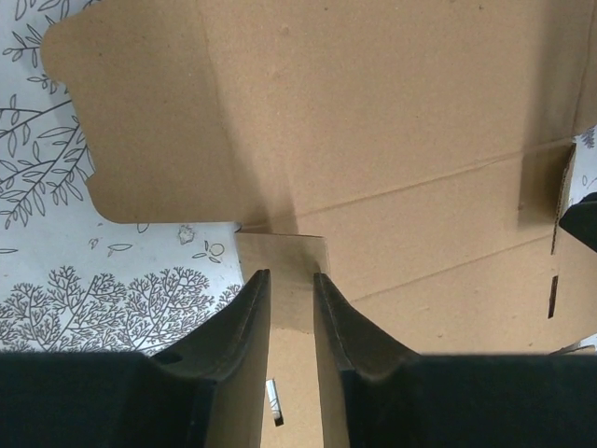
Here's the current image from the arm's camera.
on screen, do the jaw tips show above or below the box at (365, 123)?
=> Below
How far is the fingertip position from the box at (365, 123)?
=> Approx. 68 mm
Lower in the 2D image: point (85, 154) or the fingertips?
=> The fingertips
